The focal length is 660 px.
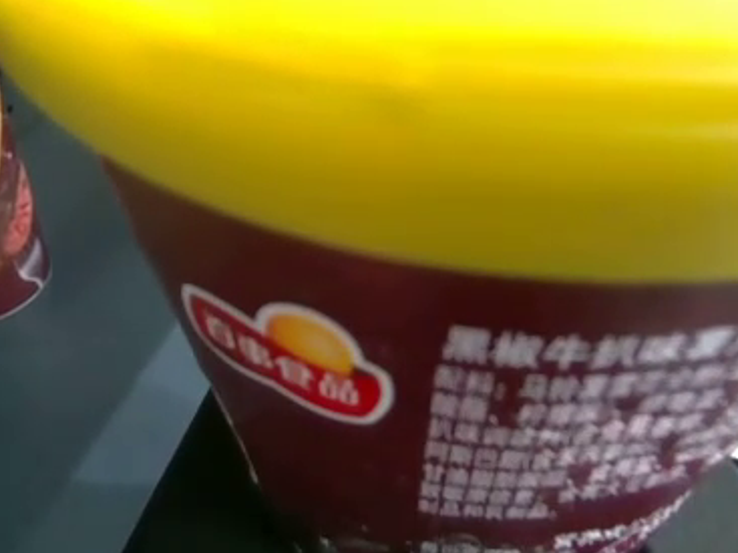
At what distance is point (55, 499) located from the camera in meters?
0.257

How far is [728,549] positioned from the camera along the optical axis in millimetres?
71

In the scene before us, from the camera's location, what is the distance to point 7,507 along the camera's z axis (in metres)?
0.253

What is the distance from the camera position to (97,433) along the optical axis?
0.278 metres

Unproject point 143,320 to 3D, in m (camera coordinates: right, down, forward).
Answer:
(-0.109, 0.022, 0.319)

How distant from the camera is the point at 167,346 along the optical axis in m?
0.312

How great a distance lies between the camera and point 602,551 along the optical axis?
0.063 meters

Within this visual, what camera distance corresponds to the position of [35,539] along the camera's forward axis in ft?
0.808

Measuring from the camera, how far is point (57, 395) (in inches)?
11.31

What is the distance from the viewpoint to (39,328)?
1.010 feet

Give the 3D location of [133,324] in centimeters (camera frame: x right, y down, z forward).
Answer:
(-11.3, 2.3, 31.6)
